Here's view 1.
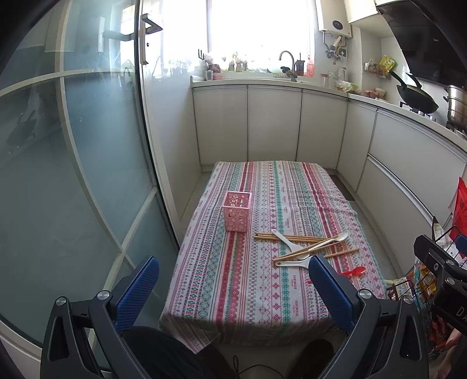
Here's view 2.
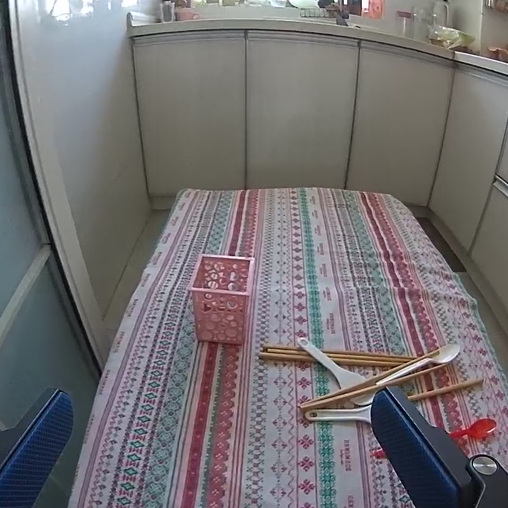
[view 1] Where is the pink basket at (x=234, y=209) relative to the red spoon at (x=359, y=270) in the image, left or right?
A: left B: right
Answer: A: left
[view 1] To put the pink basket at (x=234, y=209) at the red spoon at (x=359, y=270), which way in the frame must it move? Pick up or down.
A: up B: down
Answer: B: down
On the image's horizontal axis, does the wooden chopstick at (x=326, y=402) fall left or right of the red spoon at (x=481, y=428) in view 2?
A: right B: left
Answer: B: left
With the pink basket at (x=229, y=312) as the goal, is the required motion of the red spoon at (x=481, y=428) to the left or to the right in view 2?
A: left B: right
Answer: A: left
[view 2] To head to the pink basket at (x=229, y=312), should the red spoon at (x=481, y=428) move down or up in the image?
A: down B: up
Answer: B: up
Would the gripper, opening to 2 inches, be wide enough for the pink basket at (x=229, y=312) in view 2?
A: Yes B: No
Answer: B: No
